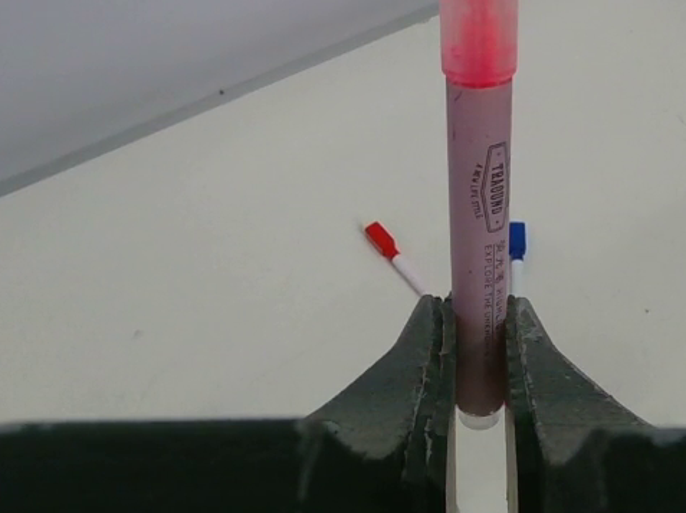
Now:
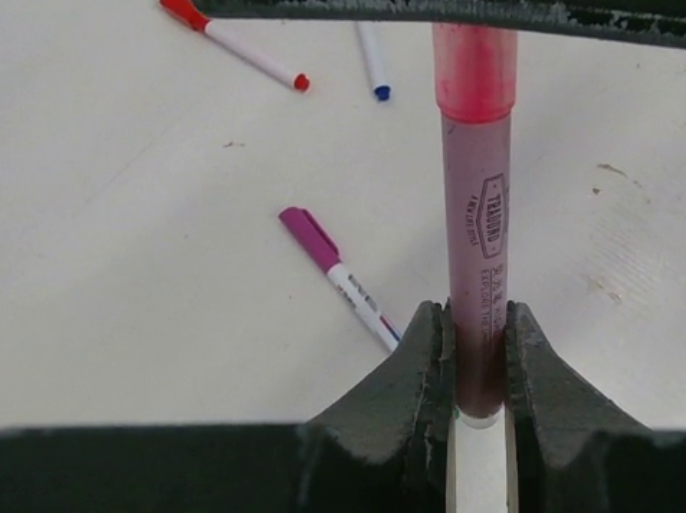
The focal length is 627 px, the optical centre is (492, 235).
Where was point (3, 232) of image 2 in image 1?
[193, 381]
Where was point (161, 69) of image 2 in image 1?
[350, 281]
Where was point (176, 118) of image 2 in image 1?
[350, 324]
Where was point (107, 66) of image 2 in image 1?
[310, 268]
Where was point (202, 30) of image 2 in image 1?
[389, 259]
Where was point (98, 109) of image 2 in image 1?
[293, 301]
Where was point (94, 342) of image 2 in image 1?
hidden
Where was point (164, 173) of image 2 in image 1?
[328, 368]
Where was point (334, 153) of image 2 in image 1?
hidden
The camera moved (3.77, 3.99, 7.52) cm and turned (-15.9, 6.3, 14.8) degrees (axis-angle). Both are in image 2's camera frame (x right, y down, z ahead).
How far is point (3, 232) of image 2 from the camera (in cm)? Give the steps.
Match in image 1: (193, 381)
Lens distortion: too large to triangulate
Depth ~ 33.5 cm
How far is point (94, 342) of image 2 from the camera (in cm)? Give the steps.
Match in image 1: hidden, so can't triangulate
Depth ~ 31.8 cm
